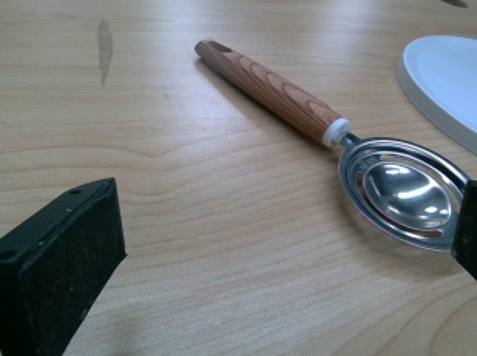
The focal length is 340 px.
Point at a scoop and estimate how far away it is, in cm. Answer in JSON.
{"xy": [403, 184], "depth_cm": 15.8}
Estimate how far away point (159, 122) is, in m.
0.181
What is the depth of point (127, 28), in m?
0.247
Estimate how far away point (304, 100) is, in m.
0.183
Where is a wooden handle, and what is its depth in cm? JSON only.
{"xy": [297, 107], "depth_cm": 18.3}
